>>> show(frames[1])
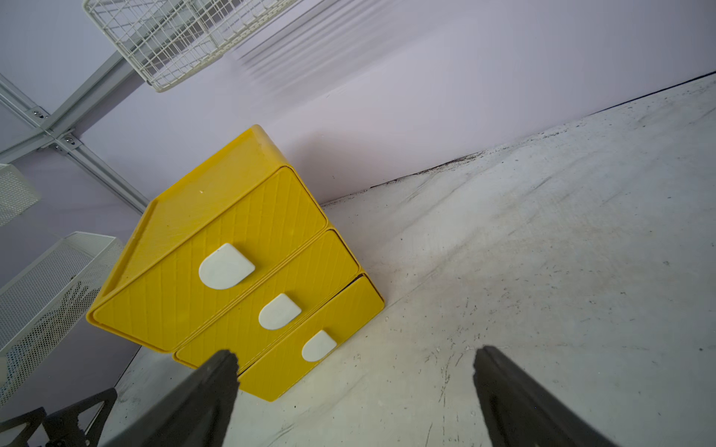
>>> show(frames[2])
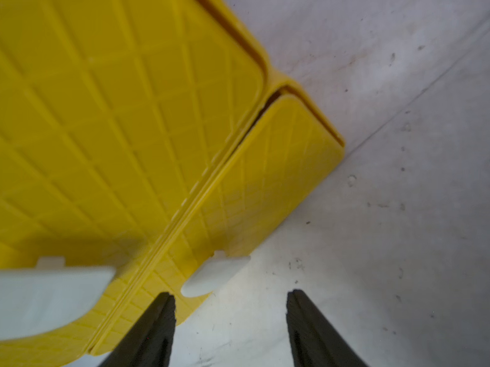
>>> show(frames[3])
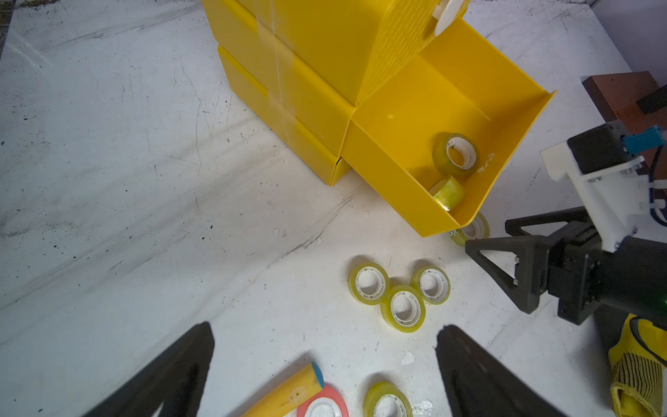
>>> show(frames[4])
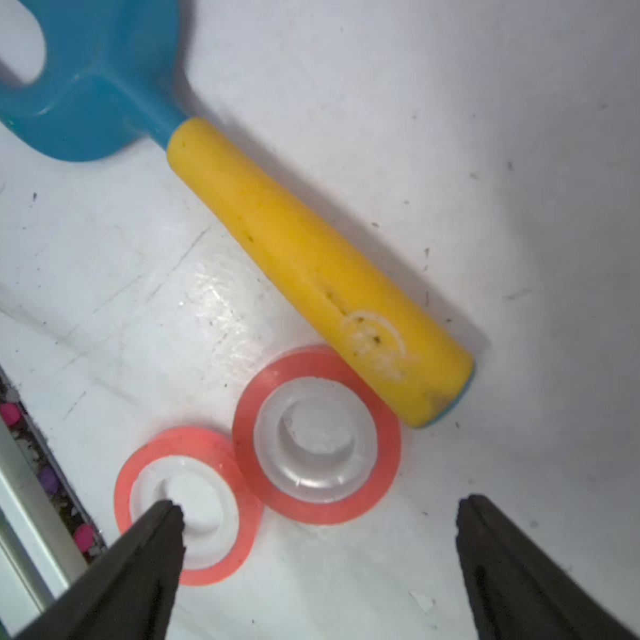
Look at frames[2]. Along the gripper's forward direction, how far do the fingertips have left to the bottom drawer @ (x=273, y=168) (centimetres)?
about 2.0 cm

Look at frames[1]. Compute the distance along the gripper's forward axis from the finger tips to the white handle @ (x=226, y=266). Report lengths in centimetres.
about 10.2 cm

